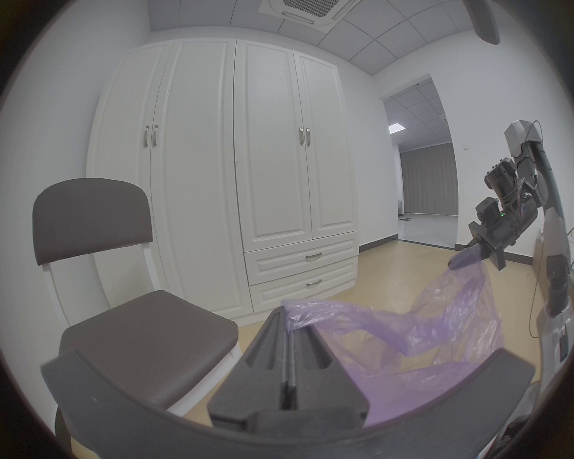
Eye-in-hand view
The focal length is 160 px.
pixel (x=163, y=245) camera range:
59 centimetres
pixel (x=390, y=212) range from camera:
212 centimetres
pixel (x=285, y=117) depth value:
75 centimetres
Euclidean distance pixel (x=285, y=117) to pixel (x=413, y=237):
278 centimetres
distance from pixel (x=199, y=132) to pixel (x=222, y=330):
79 centimetres
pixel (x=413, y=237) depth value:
224 centimetres
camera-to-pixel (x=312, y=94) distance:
80 centimetres
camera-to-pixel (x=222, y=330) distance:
25 centimetres
